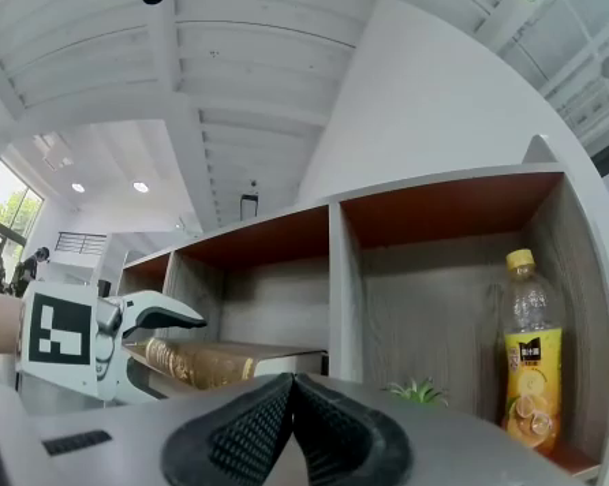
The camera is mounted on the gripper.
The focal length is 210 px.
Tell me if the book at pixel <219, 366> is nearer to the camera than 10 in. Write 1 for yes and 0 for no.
1
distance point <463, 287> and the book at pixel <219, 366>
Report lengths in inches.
12.1 in
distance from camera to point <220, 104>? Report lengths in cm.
138.8 cm
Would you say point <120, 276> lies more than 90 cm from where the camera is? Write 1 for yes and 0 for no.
0
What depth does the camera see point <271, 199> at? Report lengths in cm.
280.3 cm
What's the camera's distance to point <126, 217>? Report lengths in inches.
150.3 in
